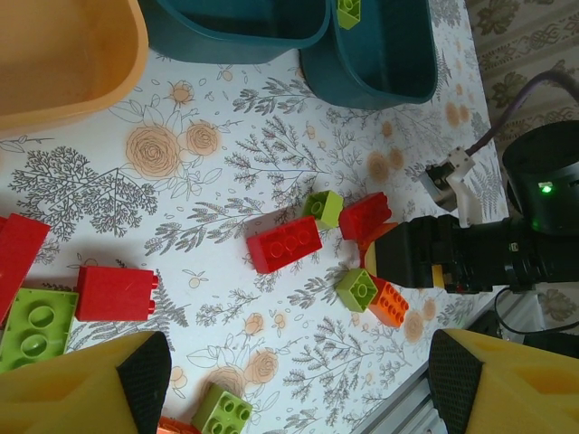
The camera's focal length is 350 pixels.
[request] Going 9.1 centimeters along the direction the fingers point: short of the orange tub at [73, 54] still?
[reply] yes
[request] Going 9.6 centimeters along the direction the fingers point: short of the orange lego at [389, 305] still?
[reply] yes
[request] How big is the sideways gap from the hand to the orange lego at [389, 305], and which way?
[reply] About 10.1 centimeters to the right, I think.
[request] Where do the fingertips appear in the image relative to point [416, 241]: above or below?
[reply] The fingertips appear below point [416, 241] in the image.
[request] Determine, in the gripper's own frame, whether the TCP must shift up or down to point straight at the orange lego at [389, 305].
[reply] It's down.
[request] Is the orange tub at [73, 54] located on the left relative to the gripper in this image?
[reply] yes
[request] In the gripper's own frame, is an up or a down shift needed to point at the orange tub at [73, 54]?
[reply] It's up.
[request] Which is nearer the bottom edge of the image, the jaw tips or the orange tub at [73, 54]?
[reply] The jaw tips are nearer the bottom of the image than the orange tub at [73, 54].
